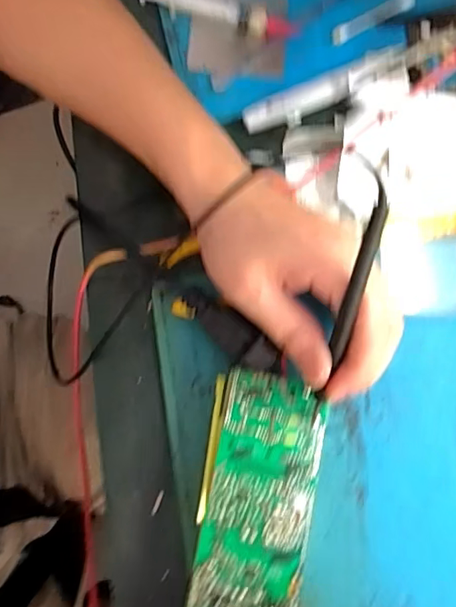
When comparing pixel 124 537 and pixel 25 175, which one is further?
pixel 25 175

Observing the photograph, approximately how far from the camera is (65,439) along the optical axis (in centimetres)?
48.3

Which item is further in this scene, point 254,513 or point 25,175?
point 25,175

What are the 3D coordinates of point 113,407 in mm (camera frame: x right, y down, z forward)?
(-69, 63, 310)

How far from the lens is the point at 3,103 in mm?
1166

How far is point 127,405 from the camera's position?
12.25 inches

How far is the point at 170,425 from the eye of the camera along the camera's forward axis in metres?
0.307

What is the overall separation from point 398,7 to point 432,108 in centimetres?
8.8

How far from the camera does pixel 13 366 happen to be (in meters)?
0.494

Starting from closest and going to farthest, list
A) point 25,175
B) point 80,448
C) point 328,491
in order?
point 328,491
point 80,448
point 25,175

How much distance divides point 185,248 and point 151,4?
184mm

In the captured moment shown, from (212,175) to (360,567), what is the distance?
23.6 cm

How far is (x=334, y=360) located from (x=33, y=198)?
52.92 inches

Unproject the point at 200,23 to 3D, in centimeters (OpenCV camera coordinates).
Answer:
(-2.0, -19.8, 36.3)

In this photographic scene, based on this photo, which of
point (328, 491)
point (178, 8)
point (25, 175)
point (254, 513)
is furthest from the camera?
point (25, 175)

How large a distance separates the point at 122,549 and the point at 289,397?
5.06 inches

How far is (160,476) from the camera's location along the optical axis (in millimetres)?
299

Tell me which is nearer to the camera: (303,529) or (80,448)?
(303,529)

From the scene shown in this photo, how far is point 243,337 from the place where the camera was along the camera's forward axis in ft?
0.973

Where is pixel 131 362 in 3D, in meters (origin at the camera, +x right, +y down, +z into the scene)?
(-0.059, 0.036, 0.316)

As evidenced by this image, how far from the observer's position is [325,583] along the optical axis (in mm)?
297

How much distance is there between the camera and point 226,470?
28.2cm

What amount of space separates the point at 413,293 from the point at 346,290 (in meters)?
0.107
